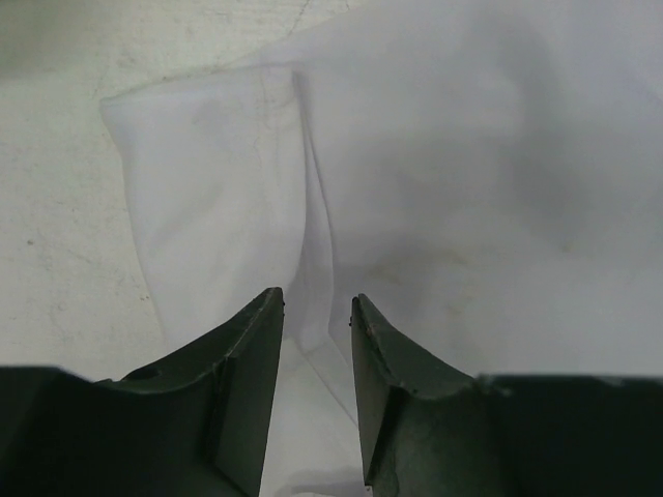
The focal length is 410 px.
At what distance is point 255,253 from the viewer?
19.9 centimetres

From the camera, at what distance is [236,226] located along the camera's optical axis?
0.20 metres

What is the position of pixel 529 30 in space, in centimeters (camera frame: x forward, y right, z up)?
(16.4, 8.2, 9.1)

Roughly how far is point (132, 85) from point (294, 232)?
0.10 m

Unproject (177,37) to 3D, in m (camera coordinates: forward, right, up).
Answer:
(0.178, -0.067, 0.095)

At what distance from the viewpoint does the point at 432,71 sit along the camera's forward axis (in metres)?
0.17

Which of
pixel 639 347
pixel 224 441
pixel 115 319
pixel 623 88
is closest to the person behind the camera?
pixel 224 441

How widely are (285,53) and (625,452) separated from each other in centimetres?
18.2

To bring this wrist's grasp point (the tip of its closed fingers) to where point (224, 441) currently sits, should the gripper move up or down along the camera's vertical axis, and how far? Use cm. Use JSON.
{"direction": "down", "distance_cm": 1.7}

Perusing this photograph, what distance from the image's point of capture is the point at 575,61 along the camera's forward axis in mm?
165

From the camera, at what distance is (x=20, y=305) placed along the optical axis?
219mm

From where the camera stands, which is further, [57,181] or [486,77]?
[57,181]

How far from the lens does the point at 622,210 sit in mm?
177

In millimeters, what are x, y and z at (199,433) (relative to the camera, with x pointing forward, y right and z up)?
(60, -19, -27)

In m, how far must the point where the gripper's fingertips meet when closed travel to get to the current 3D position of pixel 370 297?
0.06

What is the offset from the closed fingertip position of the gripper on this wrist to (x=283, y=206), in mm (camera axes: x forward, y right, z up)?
(42, -17, 39)

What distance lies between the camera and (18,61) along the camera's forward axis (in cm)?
18.7

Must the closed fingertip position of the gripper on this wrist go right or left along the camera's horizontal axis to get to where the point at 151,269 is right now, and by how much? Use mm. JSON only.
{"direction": "left", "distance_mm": 85}

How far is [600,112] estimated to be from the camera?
0.17 meters

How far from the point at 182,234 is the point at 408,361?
0.492 feet

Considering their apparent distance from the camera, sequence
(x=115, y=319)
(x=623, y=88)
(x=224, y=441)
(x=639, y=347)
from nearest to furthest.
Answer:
(x=224, y=441) < (x=623, y=88) < (x=639, y=347) < (x=115, y=319)

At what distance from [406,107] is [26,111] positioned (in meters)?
0.18

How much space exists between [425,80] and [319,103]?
1.82 inches

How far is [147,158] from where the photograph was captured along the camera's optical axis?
19.3cm

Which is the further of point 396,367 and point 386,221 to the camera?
point 386,221

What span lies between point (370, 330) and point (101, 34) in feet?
0.59

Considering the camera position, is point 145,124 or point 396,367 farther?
point 145,124
